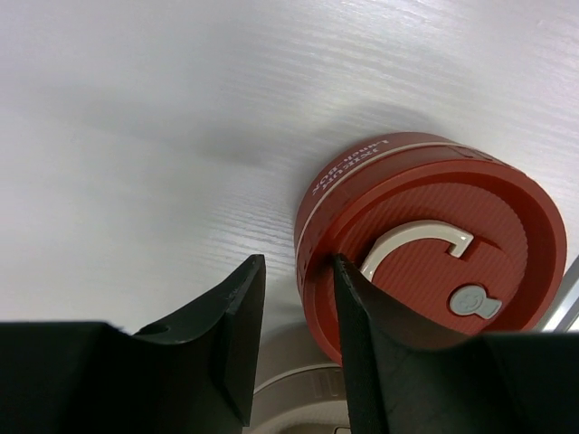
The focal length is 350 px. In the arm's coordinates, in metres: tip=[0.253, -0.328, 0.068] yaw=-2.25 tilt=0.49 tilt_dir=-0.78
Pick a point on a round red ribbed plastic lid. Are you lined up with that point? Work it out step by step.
Round red ribbed plastic lid: pixel (447, 226)
Where the gripper would land: (295, 253)
Error right in the picture ≈ 0.065 m
Error up in the picture ≈ 0.013 m
Picture right, in the arm's axes = (cos(yaw), sin(yaw)) = (cos(-2.25), sin(-2.25)) = (-0.628, -0.778)
Picture up, in the arm's axes = (-sin(yaw), cos(yaw)) = (0.778, -0.628)
Move = error right × picture right + error up × picture up = 0.065 × (-0.628, -0.778) + 0.013 × (0.778, -0.628) = (-0.031, -0.059) m
Goal = tip + move = (0.253, -0.328) + (-0.031, -0.059) = (0.222, -0.387) m
Distance to move = √((-0.031)² + (-0.059)²) = 0.067 m
Lined up (within 0.02 m)? 0.067 ≥ 0.02, so no
